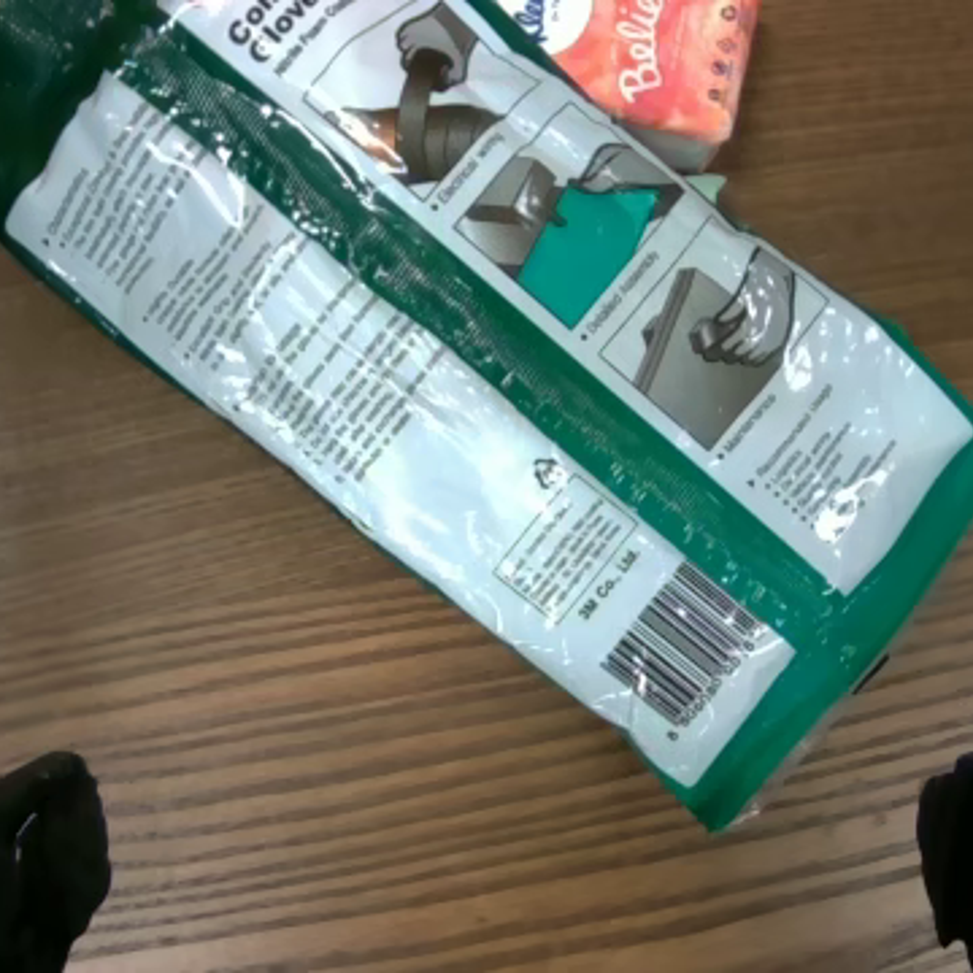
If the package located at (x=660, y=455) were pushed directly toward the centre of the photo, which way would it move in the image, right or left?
left
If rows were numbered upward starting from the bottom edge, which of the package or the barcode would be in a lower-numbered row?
the barcode
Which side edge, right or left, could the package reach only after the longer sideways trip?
left
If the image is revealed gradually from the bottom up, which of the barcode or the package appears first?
the barcode
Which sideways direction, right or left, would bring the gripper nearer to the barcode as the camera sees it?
right
